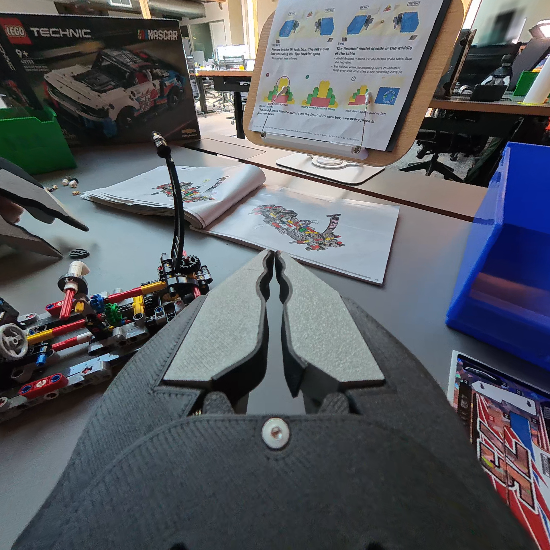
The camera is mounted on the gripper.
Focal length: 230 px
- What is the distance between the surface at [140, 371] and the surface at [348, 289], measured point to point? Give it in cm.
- 21.8 cm
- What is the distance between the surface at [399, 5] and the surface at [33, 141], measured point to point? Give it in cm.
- 71.1 cm
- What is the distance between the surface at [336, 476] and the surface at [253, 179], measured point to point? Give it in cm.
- 43.2 cm
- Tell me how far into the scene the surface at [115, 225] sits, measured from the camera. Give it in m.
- 0.351 m
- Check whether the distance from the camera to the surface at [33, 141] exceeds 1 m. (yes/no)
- No
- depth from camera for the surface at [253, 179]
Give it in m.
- 0.417 m
